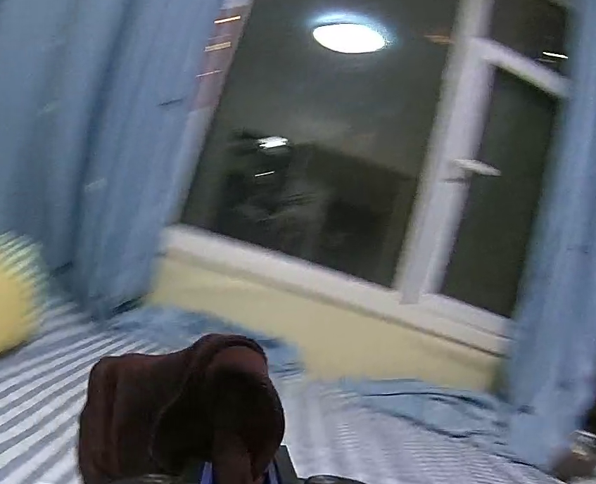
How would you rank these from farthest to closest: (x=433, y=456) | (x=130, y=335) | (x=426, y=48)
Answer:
1. (x=426, y=48)
2. (x=130, y=335)
3. (x=433, y=456)

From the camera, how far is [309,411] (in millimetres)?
1120

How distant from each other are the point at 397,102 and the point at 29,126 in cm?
122.4

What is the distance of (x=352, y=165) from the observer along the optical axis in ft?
5.771

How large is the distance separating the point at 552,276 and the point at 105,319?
4.226ft

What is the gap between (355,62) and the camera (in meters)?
1.782

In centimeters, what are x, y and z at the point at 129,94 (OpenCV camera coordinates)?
(-45.9, -42.9, 138.5)

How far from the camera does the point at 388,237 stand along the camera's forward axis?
1.747 metres

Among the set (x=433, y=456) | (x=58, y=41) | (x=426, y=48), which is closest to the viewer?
(x=433, y=456)

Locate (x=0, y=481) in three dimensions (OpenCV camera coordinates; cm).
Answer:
(-31.2, 24.3, 44.1)

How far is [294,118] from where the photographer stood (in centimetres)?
175.5

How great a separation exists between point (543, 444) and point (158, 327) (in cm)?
111.3

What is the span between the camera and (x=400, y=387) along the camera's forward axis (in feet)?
4.837

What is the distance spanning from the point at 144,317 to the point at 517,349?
3.599ft

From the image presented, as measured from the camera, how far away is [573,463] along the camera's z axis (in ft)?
3.898

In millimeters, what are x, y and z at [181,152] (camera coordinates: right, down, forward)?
(-330, -265, 1474)

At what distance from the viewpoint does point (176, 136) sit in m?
1.437

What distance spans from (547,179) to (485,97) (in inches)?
14.34

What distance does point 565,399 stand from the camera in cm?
127.8

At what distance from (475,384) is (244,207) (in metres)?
0.952

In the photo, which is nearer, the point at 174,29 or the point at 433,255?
the point at 174,29

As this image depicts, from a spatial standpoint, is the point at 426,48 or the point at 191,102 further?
the point at 426,48

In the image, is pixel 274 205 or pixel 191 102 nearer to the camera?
pixel 191 102
